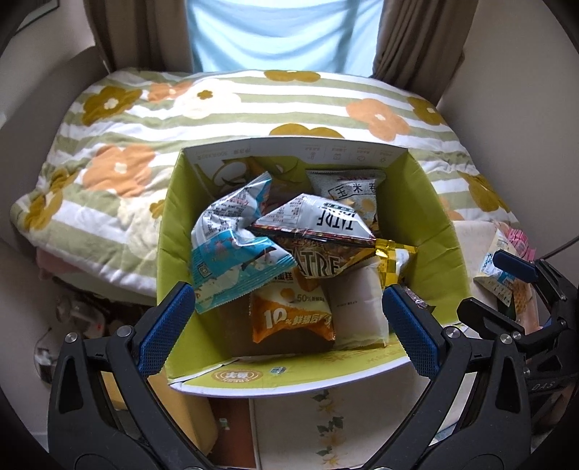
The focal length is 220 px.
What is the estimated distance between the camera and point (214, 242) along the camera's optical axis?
0.594 feet

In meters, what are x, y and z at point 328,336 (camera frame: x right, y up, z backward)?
(0.045, -0.135, -0.234)

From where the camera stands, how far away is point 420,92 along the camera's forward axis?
1076mm

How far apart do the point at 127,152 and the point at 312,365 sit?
2.555ft

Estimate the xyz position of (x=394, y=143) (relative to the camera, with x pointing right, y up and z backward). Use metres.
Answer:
(0.405, 0.301, -0.751)

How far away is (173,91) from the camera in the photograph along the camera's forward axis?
31.87 inches

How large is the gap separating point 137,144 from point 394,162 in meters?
0.769

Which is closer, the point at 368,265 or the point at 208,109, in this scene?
the point at 368,265

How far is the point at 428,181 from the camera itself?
246mm

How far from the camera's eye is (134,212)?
49.7 centimetres

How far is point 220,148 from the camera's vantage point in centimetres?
24.5

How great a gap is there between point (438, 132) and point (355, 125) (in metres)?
0.468

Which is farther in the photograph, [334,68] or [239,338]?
[334,68]

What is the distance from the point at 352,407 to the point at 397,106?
1.133 meters

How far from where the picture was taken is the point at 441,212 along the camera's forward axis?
0.230 metres

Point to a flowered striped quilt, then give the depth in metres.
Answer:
[181,109], 0.730 metres

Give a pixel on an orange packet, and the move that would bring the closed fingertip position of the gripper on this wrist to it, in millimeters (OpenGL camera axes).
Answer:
(290,315), offset (1, -59, -78)

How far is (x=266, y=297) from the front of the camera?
0.696ft

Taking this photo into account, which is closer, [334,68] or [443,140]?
[443,140]

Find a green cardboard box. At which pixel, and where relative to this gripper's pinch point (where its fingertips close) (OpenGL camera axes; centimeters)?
(442, 231), offset (18.9, 2.2, -9.9)
